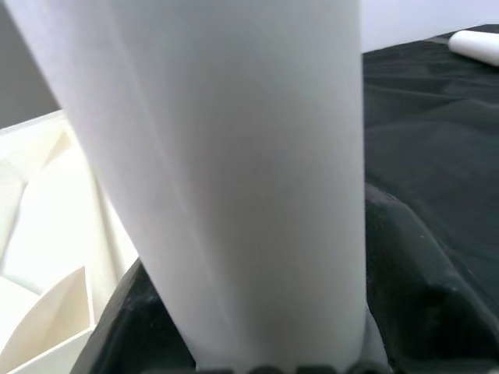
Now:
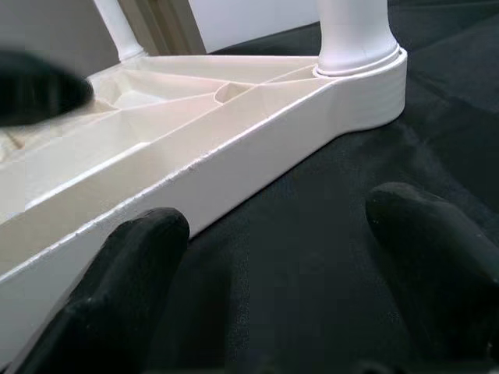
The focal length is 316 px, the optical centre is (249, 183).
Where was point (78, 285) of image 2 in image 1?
on the gripper
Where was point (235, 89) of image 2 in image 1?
hidden
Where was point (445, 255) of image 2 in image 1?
on the gripper
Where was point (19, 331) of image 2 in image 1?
out of view
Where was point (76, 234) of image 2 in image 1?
out of view
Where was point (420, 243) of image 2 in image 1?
on the gripper
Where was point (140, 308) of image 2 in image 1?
on the gripper
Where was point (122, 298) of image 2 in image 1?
on the gripper
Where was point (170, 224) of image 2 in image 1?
on the gripper
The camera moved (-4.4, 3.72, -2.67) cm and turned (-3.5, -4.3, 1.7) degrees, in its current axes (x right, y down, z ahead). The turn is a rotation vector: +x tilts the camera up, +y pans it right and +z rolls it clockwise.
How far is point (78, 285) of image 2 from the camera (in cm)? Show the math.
In image 1: it moves with the camera, so can't triangulate
Depth ≈ 6.4 cm
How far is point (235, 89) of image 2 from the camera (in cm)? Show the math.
In image 1: hidden, so can't triangulate
Depth ≈ 20.5 cm
